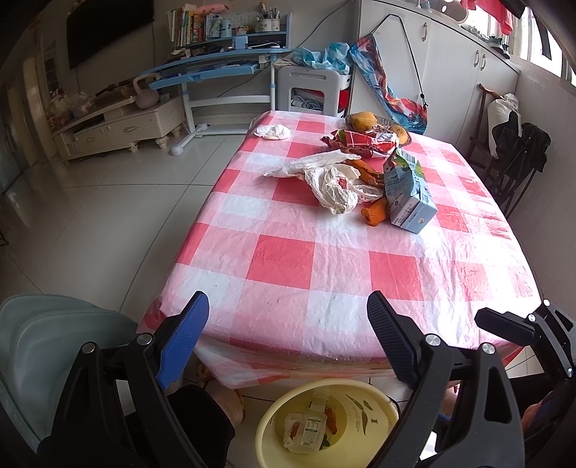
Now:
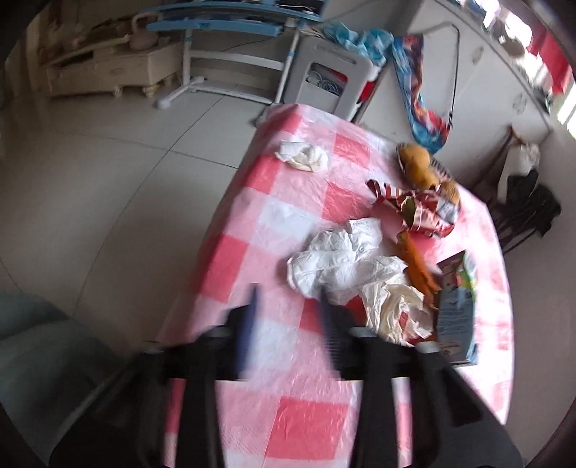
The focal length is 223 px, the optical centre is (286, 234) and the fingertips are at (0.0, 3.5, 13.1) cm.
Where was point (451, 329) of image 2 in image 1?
[395, 190]
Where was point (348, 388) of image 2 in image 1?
[312, 231]
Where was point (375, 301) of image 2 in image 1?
[313, 175]
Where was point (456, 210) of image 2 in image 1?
[397, 137]
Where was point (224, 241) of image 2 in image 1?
[226, 170]
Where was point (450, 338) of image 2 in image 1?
[395, 193]
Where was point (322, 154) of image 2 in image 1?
[284, 128]
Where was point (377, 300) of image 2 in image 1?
[314, 174]
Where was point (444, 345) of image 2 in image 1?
[393, 199]
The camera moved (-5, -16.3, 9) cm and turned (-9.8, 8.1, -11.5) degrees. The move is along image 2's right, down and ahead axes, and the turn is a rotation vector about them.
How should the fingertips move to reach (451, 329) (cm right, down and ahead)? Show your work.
Match in image 1: (395, 190)
Lens distortion: too large to triangulate
Depth by eye ≈ 15.6 cm
Right of the camera ≈ 15.8 cm
Down from the camera ≈ 9.1 cm
From the fingertips = (right, down, depth) - fingertips = (15.8, 9.1, 15.6) - (0.0, 3.5, 13.1) = (15.8, 5.6, 2.5) cm
Between the fingers? no
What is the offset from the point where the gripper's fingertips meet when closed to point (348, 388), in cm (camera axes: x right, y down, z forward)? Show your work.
Match in image 1: (312, 231)
Lens distortion: too large to triangulate
Depth by eye ≈ 14.1 cm
Right of the camera ≈ 4.9 cm
Down from the camera ≈ 12.2 cm
From the fingertips = (right, down, depth) - fingertips = (4.9, 12.2, 14.1) - (0.0, 3.5, 13.1) = (4.9, 8.7, 1.0) cm
Between the fingers? no
